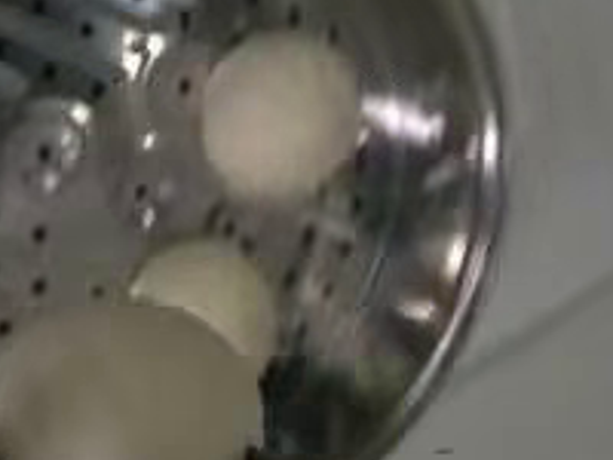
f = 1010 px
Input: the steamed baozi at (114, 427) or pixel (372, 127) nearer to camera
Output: The steamed baozi at (114, 427).
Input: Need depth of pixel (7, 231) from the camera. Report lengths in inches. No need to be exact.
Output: 17 in.
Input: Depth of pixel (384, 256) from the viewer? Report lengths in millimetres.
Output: 522 mm.
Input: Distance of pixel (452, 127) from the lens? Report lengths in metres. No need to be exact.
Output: 0.48 m.
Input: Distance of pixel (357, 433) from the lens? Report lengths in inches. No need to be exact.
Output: 19 in.
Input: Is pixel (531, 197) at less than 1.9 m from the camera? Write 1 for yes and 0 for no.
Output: 1
